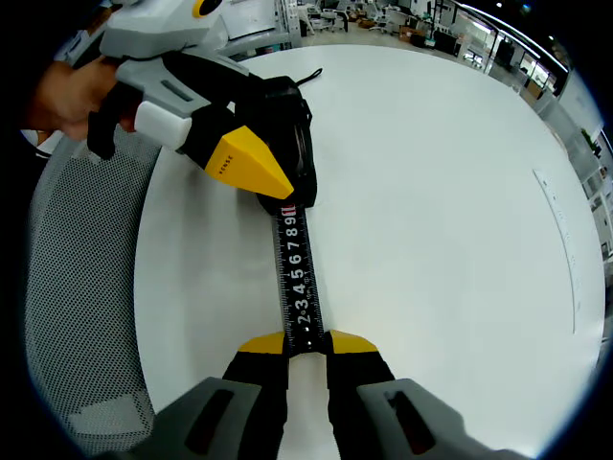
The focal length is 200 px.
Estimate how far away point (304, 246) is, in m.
0.130
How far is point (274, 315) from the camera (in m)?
0.132
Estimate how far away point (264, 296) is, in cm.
13.7
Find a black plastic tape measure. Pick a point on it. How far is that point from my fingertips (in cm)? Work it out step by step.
Where the fingertips would meet: pixel (315, 329), depth ~ 12.5 cm
Black plastic tape measure: pixel (303, 323), depth ~ 11.2 cm
Forward = object depth - fingertip depth = 11.2 - 12.5 = -1.3 cm
Right of the fingertips ~ -0.8 cm
Down from the fingertips ~ -1.1 cm
Straight-line distance = sqrt(forward**2 + right**2 + down**2) = sqrt((-1.3)**2 + (-0.8)**2 + (-1.1)**2) = 1.9 cm
